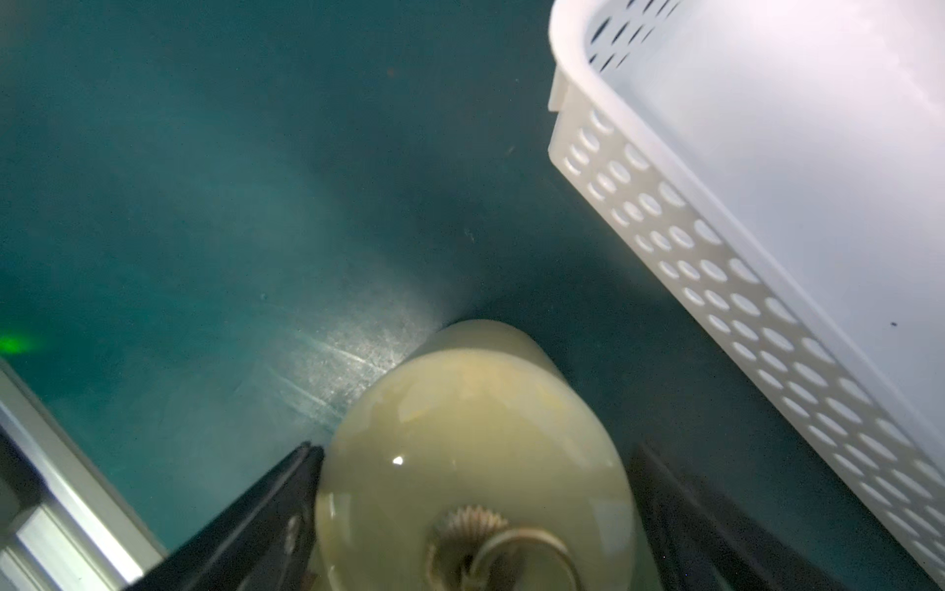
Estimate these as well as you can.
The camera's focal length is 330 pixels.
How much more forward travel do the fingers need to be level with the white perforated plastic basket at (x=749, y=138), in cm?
11.2
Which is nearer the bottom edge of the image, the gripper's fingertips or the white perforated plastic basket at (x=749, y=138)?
the gripper's fingertips
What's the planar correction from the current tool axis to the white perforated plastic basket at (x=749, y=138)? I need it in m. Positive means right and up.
0.134, 0.074
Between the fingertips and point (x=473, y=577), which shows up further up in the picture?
the fingertips
